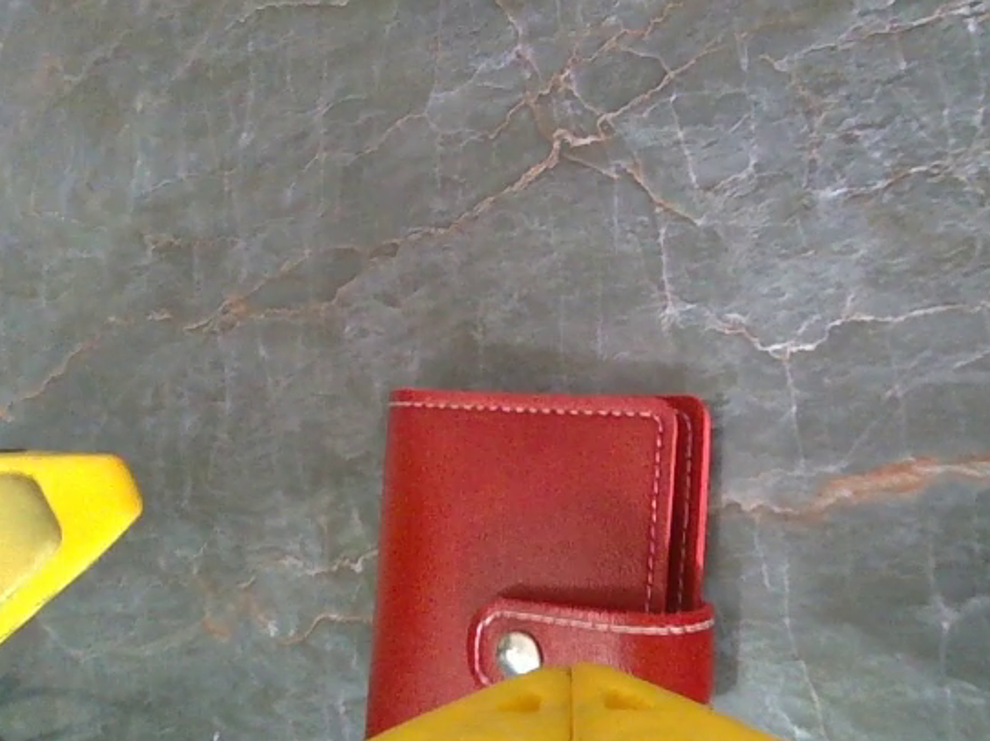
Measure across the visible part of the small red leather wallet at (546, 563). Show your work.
Physical size ≈ 7.2 cm
Endpoints: (380, 563), (704, 563)
Apparent size = 704 - 380 = 324 px
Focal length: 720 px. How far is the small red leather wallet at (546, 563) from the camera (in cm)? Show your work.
Depth = focal length × physical size / apparent size = 720 × 7.2 / 324 = 16.0 cm
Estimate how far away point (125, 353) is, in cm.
25.8
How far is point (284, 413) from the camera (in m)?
0.213
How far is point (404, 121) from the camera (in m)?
0.198
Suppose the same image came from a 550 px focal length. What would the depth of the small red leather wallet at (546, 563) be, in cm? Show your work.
Depth = focal length × physical size / apparent size = 550 × 7.2 / 324 = 12.2 cm
